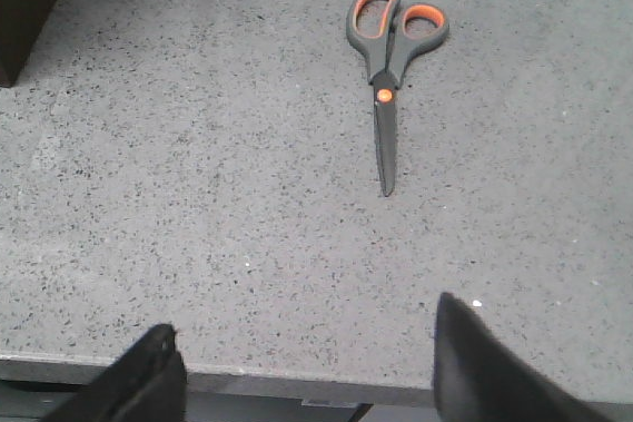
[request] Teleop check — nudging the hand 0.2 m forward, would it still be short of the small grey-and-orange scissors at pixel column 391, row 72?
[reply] yes
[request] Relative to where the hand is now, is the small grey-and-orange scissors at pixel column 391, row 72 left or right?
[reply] right
